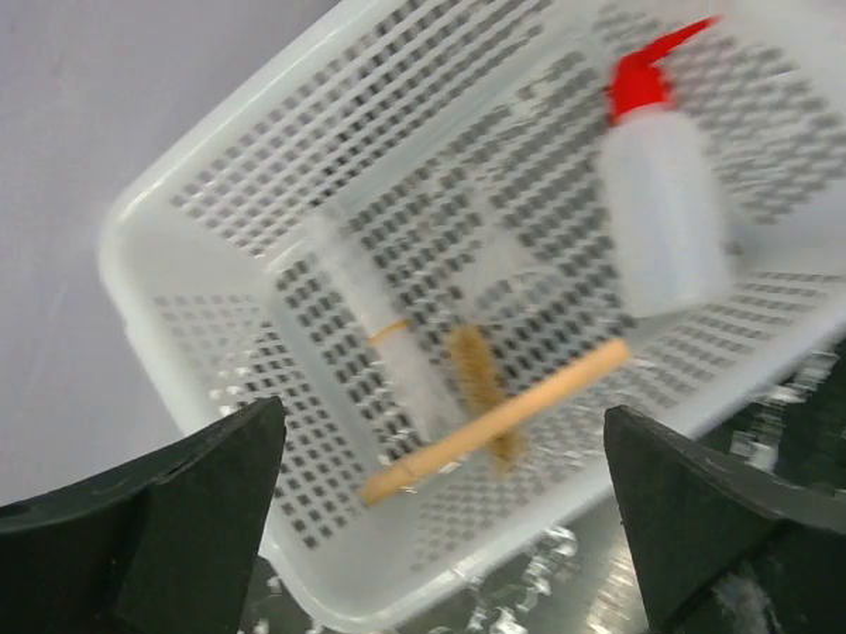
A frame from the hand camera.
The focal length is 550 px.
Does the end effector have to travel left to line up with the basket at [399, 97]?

yes

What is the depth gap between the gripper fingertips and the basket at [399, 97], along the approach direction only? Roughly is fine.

The basket at [399, 97] is 0.25 metres ahead.

